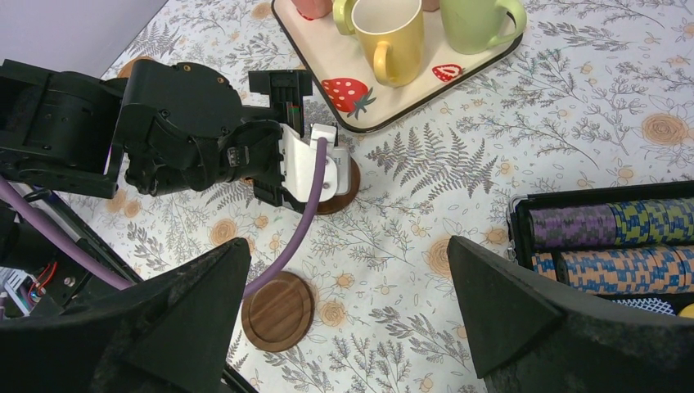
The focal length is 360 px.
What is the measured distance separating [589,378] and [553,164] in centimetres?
38.0

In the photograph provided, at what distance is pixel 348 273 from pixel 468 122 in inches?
9.26

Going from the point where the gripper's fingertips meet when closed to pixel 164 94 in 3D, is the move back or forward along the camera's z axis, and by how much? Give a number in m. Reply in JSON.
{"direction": "forward", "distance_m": 0.068}

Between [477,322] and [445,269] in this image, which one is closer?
[477,322]

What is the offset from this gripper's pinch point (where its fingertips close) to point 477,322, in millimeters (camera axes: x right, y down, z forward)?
(43, 22, -34)

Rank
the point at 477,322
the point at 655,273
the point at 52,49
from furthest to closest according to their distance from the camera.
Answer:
1. the point at 52,49
2. the point at 655,273
3. the point at 477,322

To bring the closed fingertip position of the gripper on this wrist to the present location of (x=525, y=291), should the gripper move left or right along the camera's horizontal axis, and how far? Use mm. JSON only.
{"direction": "right", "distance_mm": 43}

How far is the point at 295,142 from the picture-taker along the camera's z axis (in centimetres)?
28.3

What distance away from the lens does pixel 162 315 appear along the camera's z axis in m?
0.081

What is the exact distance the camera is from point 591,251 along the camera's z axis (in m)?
0.315

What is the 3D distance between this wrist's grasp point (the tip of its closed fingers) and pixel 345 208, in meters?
0.288

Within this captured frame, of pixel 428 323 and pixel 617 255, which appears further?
pixel 428 323

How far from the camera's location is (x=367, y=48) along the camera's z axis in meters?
0.420

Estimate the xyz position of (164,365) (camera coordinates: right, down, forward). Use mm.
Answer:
(-44, 39, 82)

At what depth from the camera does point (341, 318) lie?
1.277ft

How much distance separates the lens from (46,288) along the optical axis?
1.677ft

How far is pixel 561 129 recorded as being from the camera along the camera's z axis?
1.317 feet

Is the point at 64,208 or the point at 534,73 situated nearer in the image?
the point at 534,73

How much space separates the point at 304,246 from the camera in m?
0.434

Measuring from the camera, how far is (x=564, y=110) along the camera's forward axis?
40.9cm

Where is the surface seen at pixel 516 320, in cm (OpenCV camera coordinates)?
(4.2, 3.0, 8.9)

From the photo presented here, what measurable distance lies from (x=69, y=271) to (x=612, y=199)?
683mm

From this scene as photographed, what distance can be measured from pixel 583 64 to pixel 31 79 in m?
0.536

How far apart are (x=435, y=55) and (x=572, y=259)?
0.315 m

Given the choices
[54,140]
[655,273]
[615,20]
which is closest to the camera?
[54,140]

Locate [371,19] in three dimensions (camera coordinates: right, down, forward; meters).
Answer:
(0.024, -0.214, 0.415)

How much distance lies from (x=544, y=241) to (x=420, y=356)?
16.5 cm
